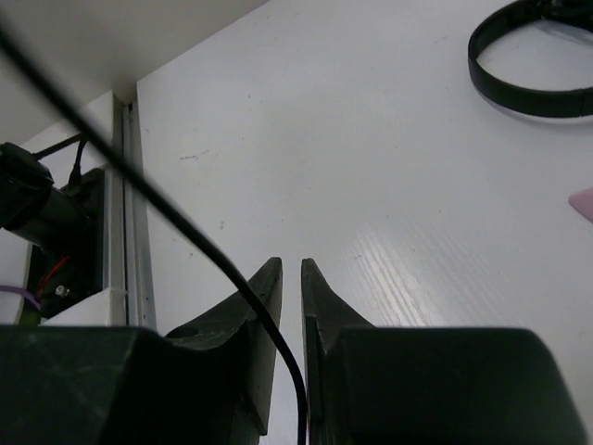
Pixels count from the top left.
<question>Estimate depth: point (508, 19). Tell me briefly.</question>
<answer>About 34.2 centimeters from the camera.</answer>
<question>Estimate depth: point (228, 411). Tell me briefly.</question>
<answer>About 6.2 centimeters from the camera.</answer>
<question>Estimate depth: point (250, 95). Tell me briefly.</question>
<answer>About 45.4 centimeters from the camera.</answer>
